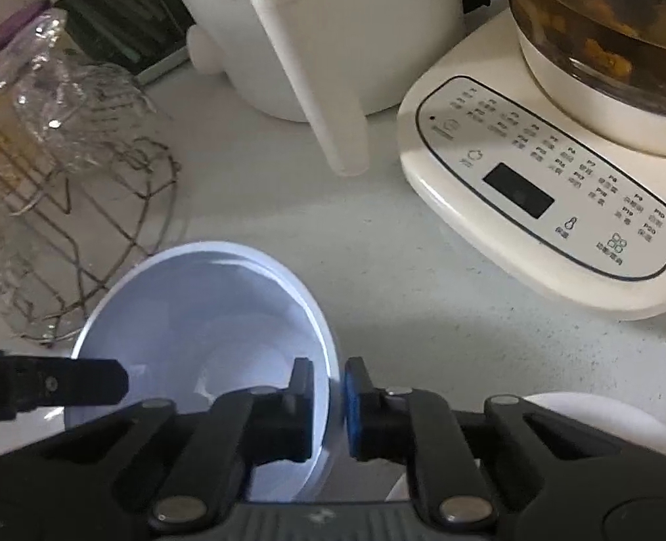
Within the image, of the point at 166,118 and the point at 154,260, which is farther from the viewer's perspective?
the point at 166,118

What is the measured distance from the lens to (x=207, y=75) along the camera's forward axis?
346 mm

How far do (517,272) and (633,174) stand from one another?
7.1cm

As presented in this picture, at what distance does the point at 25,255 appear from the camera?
0.729 feet

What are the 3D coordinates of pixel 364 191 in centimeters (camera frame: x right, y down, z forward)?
(1.7, -4.2, 25.7)

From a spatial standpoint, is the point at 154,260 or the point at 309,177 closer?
the point at 154,260

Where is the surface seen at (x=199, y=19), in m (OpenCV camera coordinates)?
(-0.075, -0.142, 0.242)

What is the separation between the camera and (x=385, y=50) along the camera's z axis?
0.23 meters

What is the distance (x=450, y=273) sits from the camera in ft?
0.73

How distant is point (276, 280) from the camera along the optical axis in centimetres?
15.8

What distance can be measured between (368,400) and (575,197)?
0.447 feet

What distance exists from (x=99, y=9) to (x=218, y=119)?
136mm

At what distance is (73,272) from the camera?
272 mm

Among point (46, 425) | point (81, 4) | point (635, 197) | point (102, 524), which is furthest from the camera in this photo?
point (81, 4)

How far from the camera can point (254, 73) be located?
26.3cm

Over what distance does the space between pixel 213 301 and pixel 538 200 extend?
13.7 centimetres

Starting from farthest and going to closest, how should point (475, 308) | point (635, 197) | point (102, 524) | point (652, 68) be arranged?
point (475, 308), point (635, 197), point (652, 68), point (102, 524)

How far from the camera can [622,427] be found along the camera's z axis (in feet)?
0.43

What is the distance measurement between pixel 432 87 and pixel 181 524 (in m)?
0.23

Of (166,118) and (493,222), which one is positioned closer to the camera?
(493,222)

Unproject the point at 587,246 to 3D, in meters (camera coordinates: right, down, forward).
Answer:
(0.100, -0.009, 0.173)

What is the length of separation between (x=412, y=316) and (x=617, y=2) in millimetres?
161

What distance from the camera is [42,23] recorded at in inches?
7.87
